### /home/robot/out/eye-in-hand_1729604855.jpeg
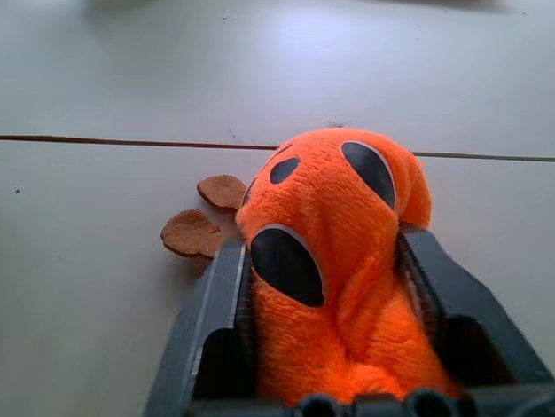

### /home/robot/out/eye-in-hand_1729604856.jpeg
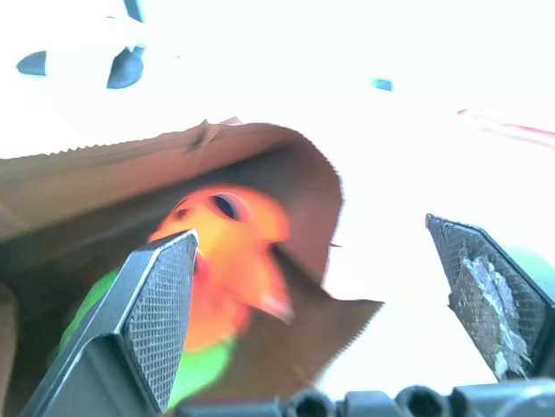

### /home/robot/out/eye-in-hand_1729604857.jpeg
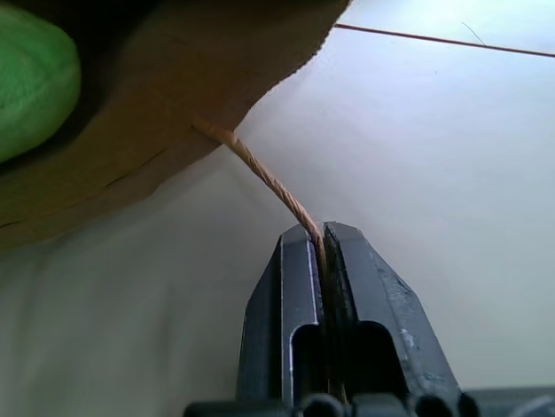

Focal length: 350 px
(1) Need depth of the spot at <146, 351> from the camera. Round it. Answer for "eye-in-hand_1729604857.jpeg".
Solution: 4 in.
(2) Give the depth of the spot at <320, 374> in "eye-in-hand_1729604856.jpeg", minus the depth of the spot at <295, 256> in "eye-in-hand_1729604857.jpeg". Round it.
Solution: 4 in.
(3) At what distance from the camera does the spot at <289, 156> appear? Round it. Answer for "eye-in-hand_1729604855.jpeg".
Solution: 4 in.
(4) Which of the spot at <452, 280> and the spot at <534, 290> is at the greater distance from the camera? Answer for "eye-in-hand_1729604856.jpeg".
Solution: The spot at <452, 280>.
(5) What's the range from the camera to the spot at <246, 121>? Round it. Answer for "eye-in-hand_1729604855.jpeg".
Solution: 6 in.
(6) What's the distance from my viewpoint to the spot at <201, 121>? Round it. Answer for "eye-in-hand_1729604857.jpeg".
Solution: 4 in.
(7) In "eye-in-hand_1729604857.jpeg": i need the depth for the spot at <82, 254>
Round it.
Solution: 4 in.
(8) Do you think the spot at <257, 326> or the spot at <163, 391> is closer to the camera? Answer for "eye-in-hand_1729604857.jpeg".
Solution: The spot at <257, 326>.
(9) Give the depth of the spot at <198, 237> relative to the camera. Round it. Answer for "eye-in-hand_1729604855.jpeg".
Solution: 4 in.
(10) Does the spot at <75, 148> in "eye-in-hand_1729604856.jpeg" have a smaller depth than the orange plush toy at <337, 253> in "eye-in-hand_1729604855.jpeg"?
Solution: No.
